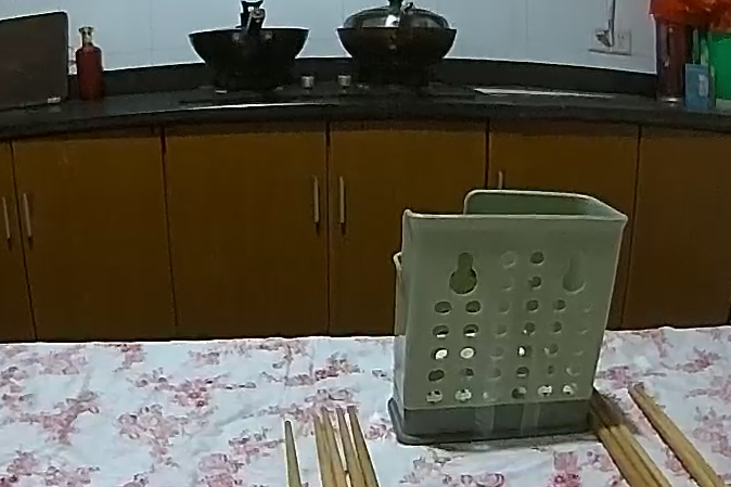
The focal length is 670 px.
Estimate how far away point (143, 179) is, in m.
1.522
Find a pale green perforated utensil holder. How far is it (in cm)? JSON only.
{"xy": [505, 310], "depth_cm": 37.1}
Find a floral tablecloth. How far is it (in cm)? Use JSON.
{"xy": [66, 484], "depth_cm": 36.5}
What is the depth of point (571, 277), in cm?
36.6
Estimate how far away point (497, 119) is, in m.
1.468
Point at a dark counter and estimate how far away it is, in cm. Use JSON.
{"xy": [283, 104], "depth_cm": 146.3}
